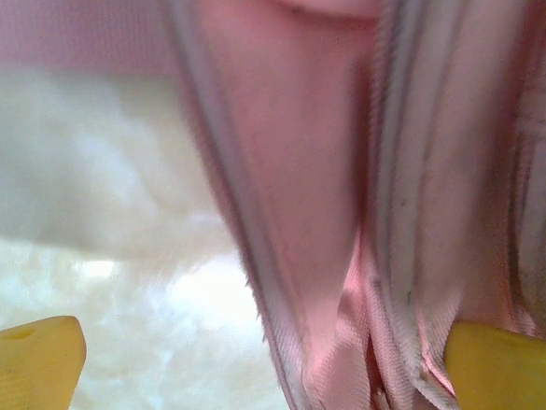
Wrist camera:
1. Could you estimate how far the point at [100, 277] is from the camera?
Roughly 11.4 cm
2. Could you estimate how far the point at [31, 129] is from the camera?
Roughly 9.6 cm
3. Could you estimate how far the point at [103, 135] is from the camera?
Roughly 9.8 cm
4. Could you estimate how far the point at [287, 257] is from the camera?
Roughly 9.9 cm
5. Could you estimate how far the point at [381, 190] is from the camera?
Roughly 9.2 cm
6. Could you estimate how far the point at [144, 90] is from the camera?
Roughly 9.5 cm
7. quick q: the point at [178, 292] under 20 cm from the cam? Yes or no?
Yes
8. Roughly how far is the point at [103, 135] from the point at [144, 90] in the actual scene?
Roughly 1.7 cm
